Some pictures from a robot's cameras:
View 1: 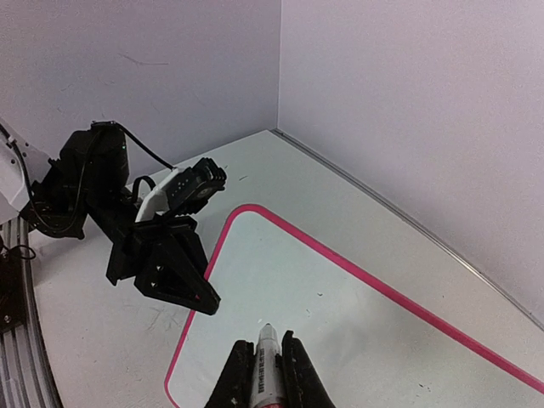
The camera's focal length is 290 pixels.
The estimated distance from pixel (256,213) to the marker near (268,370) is sixteen centimetres.
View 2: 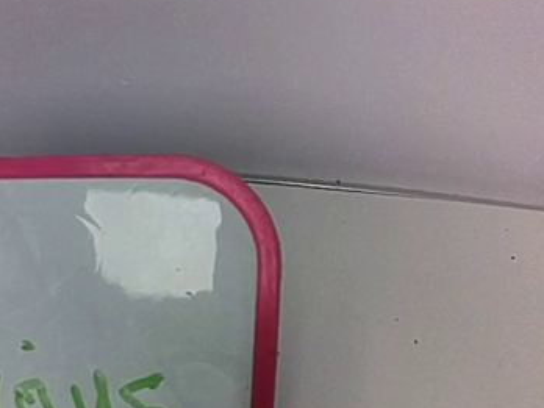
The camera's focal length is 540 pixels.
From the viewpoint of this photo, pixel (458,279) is forty-five centimetres away.
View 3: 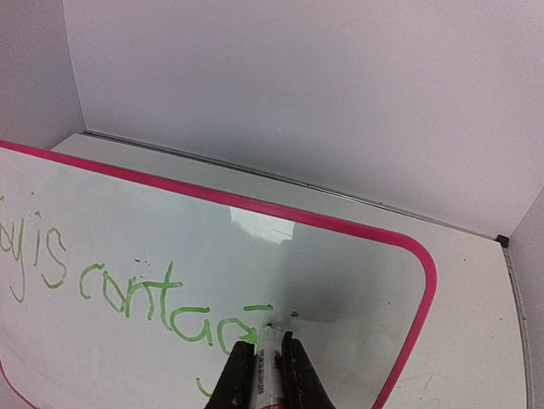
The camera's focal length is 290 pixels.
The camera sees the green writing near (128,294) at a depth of fifteen centimetres.
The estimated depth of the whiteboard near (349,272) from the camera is thirteen centimetres.
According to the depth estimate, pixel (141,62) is fifty-six centimetres from the camera.
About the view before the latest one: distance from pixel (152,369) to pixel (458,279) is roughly thirty-seven centimetres
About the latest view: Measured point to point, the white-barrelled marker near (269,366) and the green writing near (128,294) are eleven centimetres apart.
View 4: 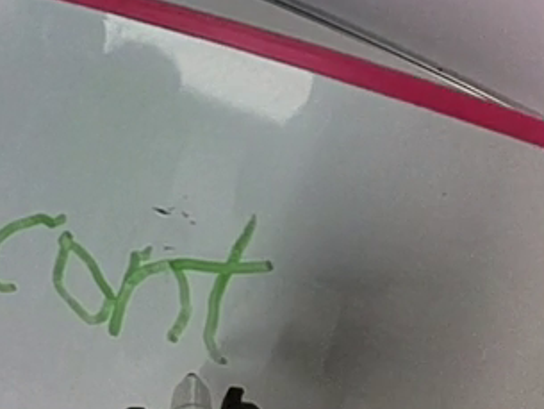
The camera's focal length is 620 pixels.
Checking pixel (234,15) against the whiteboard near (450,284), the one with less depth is the whiteboard near (450,284).
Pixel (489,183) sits fourteen centimetres from the camera.
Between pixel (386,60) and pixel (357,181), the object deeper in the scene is pixel (386,60).
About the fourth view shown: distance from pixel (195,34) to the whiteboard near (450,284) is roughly eight centimetres
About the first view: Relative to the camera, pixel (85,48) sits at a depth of forty-four centimetres.
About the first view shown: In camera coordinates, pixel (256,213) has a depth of twenty-two centimetres.
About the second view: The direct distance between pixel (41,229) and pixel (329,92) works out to forty-four centimetres.
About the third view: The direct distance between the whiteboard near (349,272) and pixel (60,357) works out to twenty-two centimetres.
